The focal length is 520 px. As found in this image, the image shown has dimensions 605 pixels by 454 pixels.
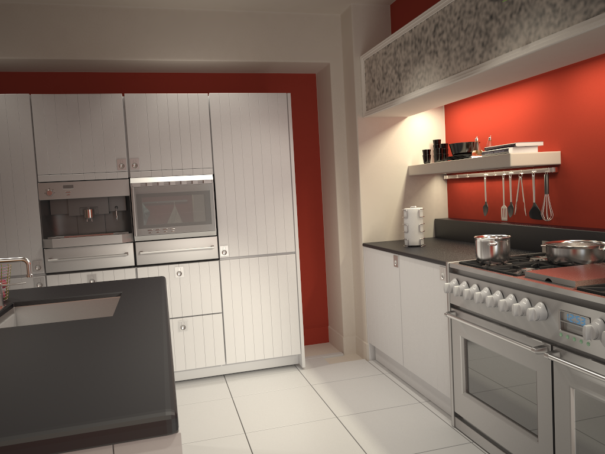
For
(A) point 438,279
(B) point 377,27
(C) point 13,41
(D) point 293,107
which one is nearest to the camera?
(A) point 438,279

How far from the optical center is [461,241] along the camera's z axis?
13.7 feet

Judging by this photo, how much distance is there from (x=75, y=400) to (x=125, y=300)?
1203 millimetres

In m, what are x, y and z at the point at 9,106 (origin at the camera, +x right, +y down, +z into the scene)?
(-2.05, -0.83, 3.67)

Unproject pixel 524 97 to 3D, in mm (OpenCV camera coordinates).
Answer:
(1529, -866, 3602)

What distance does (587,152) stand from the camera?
10.2 feet

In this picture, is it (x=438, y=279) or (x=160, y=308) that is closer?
(x=160, y=308)

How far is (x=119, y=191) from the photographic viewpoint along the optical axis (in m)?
3.90

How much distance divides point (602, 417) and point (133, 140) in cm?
336

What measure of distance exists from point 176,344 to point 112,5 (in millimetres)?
2690

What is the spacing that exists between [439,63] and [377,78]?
94cm

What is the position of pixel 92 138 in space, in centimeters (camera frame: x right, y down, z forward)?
(-153, -63, 383)

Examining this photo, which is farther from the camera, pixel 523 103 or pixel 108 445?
pixel 523 103

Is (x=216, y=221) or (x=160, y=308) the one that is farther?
(x=216, y=221)

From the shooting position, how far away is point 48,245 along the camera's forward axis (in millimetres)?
3752

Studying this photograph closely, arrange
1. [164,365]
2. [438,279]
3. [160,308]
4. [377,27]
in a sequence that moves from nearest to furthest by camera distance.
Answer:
[164,365] → [160,308] → [438,279] → [377,27]

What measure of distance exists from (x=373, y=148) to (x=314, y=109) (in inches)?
34.7

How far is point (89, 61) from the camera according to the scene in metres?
4.14

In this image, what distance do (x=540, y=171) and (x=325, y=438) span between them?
7.18ft

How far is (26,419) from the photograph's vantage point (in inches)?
44.5

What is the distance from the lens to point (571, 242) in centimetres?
297

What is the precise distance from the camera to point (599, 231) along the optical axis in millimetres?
2899

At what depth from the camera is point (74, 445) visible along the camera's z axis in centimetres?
107
